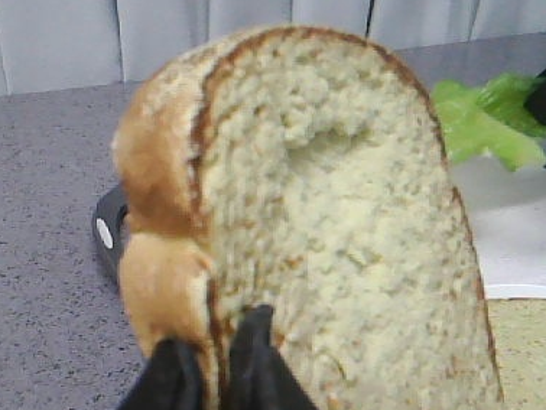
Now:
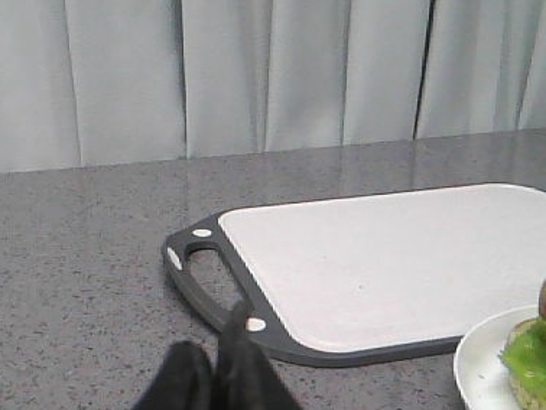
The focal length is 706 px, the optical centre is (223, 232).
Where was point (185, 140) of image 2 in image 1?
[121, 63]
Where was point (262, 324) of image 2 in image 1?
hidden
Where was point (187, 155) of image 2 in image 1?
[123, 79]
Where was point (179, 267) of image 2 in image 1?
[110, 244]
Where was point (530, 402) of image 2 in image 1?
hidden
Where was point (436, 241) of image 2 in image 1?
hidden
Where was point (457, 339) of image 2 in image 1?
hidden
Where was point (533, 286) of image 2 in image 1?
hidden
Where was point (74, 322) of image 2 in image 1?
[0, 310]
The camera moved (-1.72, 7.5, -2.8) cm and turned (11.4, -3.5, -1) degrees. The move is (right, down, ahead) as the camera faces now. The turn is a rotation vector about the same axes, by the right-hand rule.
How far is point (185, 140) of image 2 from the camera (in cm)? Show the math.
In image 1: (121, 63)
Lens distortion: small
With the camera's turn undone = (121, 63) rotated by (-11.4, 3.5, 1) degrees = (169, 206)
Shift in y = 206 - 140 = 66 px
Pixels from centre = 206 - 232 = -26 px
Depth = (focal length * move down - pixels from centre * move ahead) / shift = (706 * 7.5 - (-26) * (-2.8)) / 66 = (5295 - 72.8) / 66 = 5222.2 / 66 = 79.1 cm
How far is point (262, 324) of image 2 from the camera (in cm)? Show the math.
In image 1: hidden, so can't triangulate
Depth ~ 43.6 cm
